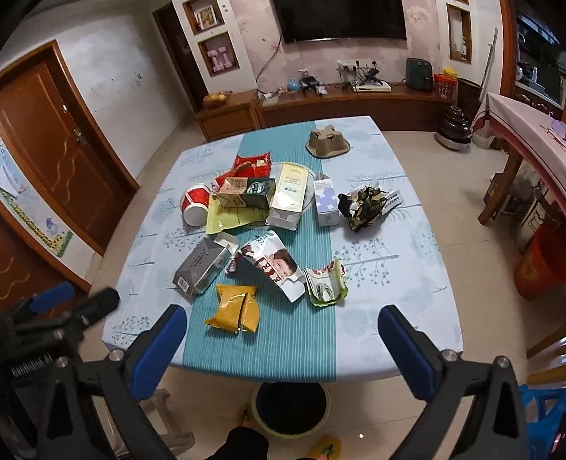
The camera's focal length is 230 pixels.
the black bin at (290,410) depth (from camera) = 0.551 metres
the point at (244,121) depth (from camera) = 1.597 metres
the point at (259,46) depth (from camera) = 1.479 metres
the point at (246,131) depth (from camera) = 1.672 metres
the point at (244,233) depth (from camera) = 0.408 metres
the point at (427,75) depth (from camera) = 1.297 metres
